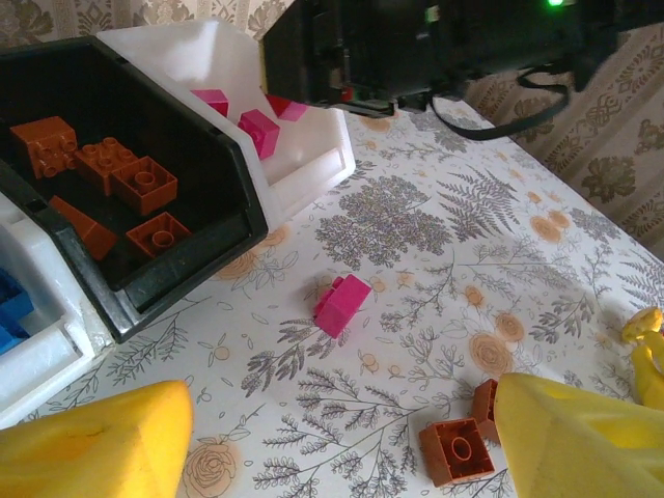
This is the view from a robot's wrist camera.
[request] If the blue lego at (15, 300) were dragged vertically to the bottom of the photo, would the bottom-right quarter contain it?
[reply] no
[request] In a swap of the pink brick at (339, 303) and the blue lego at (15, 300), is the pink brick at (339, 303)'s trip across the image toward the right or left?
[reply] left
